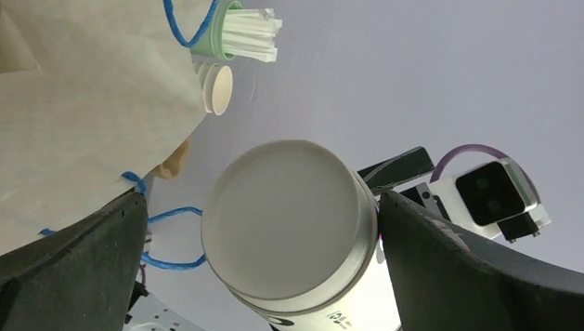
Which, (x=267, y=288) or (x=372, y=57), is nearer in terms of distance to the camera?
(x=267, y=288)

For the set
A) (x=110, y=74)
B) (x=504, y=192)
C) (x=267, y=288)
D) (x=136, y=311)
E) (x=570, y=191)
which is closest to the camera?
(x=267, y=288)

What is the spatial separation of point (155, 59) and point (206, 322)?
0.720 metres

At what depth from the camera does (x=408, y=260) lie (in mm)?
119

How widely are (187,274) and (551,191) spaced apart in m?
0.767

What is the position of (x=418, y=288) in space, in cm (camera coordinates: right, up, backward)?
(3.4, -3.3, -11.3)

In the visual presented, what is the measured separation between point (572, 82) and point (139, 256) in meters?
0.903

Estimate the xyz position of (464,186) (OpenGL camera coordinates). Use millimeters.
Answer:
(136, -16, -327)

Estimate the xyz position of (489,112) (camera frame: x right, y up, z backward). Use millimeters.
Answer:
(391, 107, -816)

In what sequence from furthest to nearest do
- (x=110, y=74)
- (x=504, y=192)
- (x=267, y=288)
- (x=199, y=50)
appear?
1. (x=199, y=50)
2. (x=110, y=74)
3. (x=504, y=192)
4. (x=267, y=288)

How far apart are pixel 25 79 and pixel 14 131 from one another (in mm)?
106

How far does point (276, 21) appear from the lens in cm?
73.1

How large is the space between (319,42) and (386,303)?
76.1 cm

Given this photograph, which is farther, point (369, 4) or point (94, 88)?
point (369, 4)

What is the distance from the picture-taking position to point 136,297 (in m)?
0.573

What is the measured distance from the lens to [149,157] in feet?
1.005

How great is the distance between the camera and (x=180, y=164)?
80.8 cm

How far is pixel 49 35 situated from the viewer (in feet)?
1.171

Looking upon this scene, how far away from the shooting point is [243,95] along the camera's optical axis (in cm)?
88.5

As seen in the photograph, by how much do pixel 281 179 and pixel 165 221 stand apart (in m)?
0.826

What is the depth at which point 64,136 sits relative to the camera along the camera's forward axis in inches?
12.14

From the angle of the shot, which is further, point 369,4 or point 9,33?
point 369,4

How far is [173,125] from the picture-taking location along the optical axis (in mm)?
348
